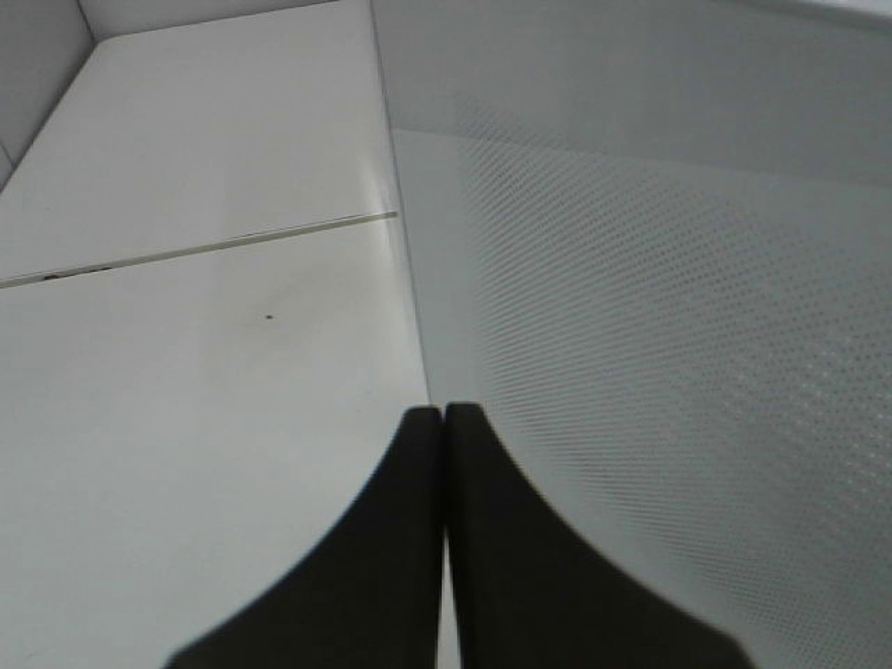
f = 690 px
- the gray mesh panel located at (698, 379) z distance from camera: 0.194 m.
